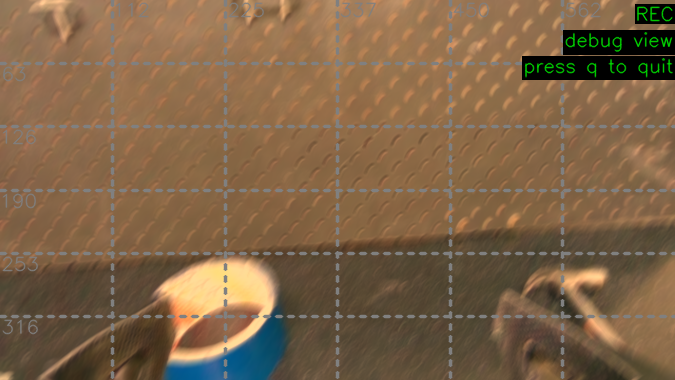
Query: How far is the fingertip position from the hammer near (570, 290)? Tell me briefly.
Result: 25.5 centimeters away.
